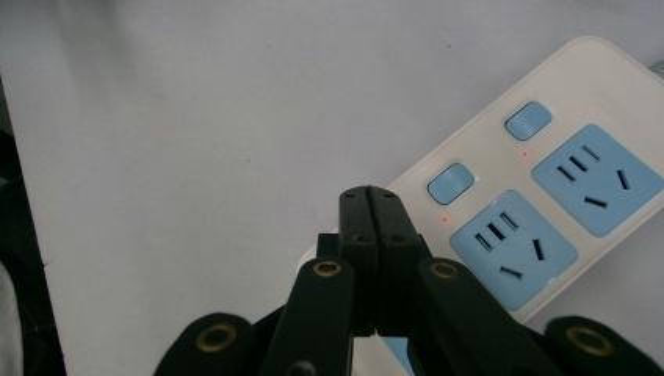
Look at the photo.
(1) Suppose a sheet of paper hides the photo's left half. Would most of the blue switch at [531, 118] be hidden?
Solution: no
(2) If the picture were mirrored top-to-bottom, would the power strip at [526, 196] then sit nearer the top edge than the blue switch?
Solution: yes
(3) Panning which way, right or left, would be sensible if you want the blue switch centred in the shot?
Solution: right
